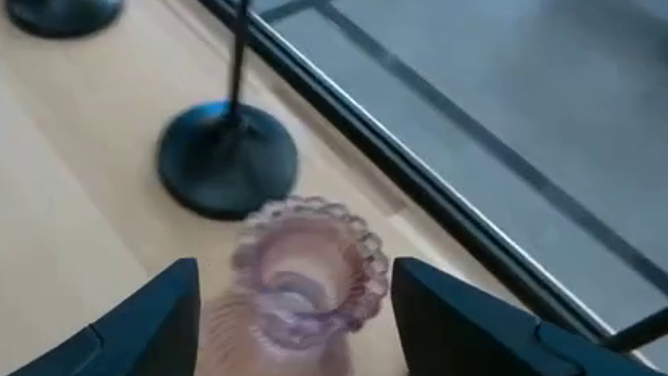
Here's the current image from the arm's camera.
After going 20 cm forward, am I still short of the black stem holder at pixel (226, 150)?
no
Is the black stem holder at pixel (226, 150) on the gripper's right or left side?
left
